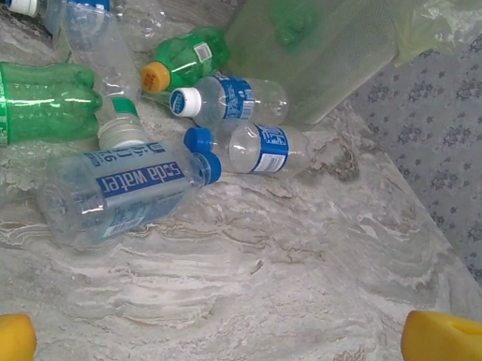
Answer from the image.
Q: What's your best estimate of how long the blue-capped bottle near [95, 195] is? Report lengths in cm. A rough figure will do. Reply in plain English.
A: Physically, the blue-capped bottle near [95, 195] is about 13cm in length.
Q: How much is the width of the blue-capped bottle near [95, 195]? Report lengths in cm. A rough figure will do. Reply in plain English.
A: The width of the blue-capped bottle near [95, 195] is 6cm.
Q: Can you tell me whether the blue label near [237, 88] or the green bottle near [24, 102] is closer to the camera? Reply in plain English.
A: Checking the blue label near [237, 88] against the green bottle near [24, 102], the one with less depth is the green bottle.
